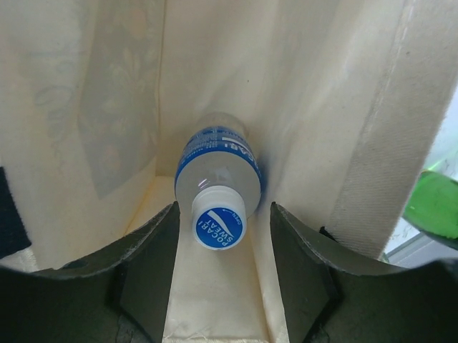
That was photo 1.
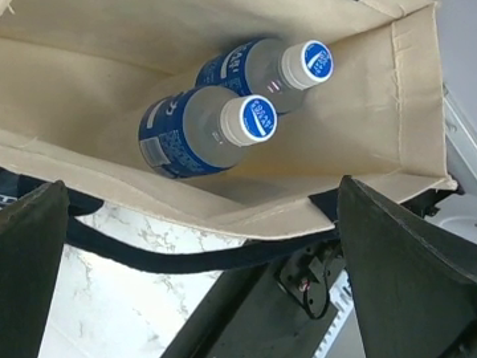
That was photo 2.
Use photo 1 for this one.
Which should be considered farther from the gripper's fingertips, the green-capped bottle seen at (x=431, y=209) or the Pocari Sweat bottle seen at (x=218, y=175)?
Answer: green-capped bottle
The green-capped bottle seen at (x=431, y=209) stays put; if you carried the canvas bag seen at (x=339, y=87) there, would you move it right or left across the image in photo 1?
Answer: right
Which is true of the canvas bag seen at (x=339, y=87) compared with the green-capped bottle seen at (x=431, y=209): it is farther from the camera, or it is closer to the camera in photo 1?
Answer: closer
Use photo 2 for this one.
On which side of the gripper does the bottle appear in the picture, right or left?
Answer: right
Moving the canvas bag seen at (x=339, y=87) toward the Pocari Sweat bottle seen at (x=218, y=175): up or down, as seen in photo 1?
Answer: down
